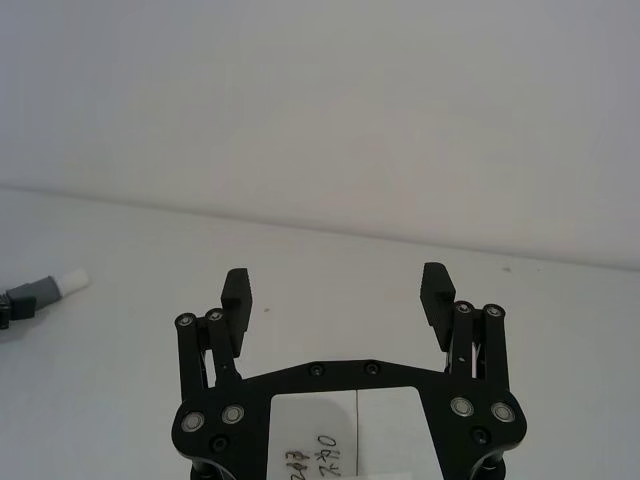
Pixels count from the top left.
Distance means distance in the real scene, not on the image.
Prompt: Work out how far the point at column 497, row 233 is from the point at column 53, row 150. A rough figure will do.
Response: 0.62 meters

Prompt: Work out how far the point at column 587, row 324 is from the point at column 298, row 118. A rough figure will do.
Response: 0.38 meters

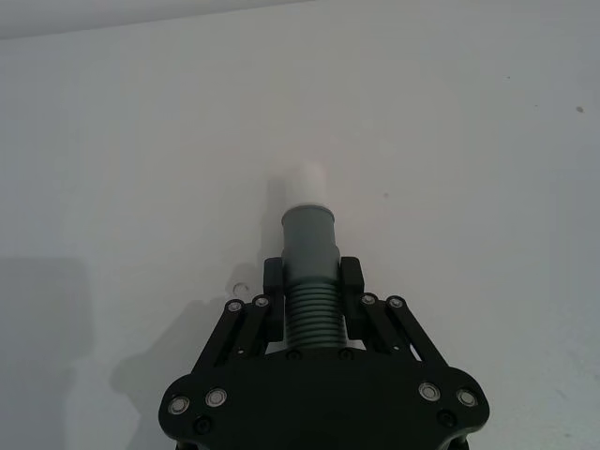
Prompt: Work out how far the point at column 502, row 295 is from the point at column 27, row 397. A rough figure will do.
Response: 0.24 meters

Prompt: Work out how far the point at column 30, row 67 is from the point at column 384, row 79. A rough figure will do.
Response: 0.25 meters

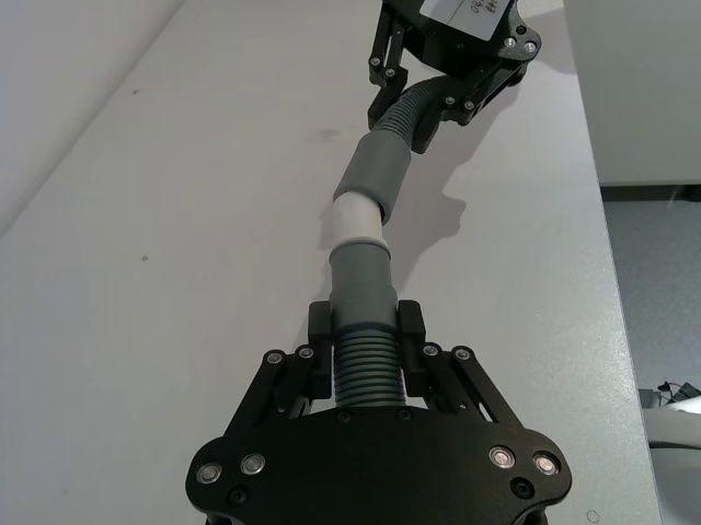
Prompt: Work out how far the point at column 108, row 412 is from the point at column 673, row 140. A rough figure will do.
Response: 1.28 meters

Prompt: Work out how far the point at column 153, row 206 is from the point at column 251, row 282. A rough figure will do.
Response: 0.16 meters

